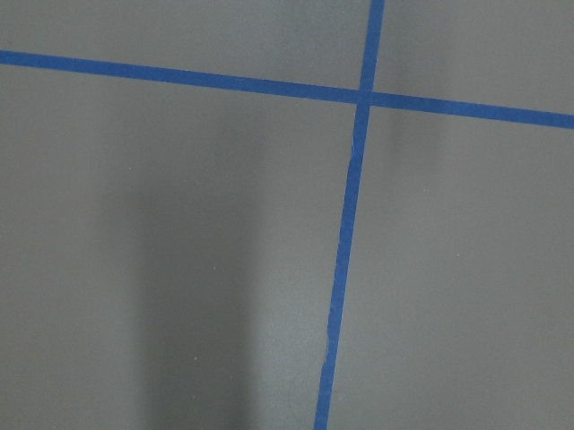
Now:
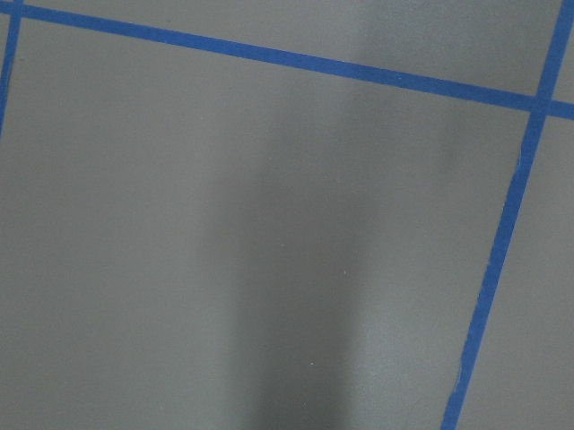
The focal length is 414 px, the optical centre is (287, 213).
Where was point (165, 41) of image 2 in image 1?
[10, 62]
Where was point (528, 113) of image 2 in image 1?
[355, 105]
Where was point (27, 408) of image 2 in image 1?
out of view
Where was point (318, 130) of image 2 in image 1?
[172, 136]
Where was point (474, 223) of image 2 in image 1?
[323, 208]
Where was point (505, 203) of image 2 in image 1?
[346, 187]
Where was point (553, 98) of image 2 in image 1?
[374, 89]
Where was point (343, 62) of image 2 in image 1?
[187, 70]
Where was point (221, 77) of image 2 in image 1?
[72, 93]
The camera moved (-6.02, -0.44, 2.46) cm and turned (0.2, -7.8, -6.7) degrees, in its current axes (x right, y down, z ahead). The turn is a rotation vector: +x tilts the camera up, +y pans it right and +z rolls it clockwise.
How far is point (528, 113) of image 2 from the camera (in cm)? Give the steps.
Same point in image 1: (355, 105)
Lens distortion: small
Corrected for the turn = (355, 105) rotated by (-0.2, 7.8, 6.7) degrees = (427, 115)
Disparity in x = 427 - 528 = -101 px
Pixels from centre = 427 - 287 = 140 px
Depth = (focal length × move right - pixels from centre × move ahead) / disparity = (414 × (-6.02) - 140 × 2.46) / (-101) = (-2492.28 - 344.4) / (-101) = -2836.68 / (-101) = 28.1 cm
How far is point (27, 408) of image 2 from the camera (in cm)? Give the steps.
Same point in image 1: out of view, so can't triangulate
Depth by eye ≈ 36.7 cm
